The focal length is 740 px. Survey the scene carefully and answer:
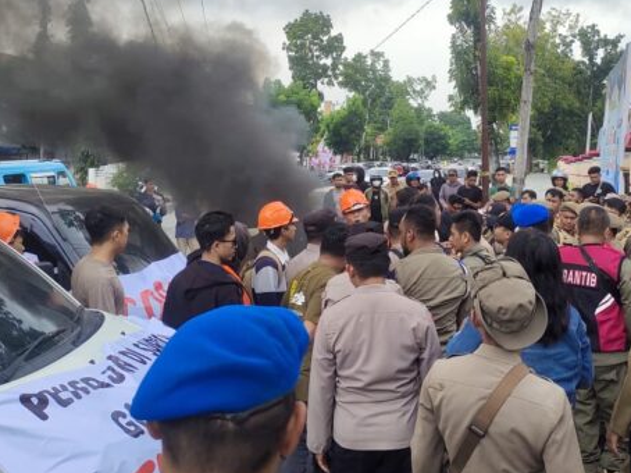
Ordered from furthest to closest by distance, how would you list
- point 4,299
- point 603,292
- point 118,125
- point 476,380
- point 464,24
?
point 464,24 > point 118,125 > point 603,292 > point 4,299 > point 476,380

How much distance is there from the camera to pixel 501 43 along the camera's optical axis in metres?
41.3

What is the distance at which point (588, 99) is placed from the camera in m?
45.9

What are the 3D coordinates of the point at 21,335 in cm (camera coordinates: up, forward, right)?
(-37, 294, -111)

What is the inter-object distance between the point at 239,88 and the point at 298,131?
9.87 ft

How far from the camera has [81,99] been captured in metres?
12.1

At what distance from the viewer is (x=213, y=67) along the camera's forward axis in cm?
1333

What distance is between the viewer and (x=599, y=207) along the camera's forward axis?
178 inches

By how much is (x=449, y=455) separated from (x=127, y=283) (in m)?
3.57

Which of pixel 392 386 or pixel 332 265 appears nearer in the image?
pixel 392 386

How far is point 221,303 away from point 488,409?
2.08 metres

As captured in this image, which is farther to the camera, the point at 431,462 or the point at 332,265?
the point at 332,265

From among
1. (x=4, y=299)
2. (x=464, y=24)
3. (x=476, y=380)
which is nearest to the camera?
(x=476, y=380)

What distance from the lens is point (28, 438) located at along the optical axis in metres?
2.31

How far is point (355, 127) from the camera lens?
53.7m

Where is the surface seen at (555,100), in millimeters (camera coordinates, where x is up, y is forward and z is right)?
(7758, 41381, 13757)

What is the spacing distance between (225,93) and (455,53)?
1793 centimetres

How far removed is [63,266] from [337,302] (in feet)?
9.32

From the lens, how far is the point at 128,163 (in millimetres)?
13737

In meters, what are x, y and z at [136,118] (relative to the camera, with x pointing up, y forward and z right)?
(1.98, 12.58, -2.99)

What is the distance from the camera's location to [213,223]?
4394 millimetres

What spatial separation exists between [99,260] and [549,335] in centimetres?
254

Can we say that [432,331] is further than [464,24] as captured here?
No
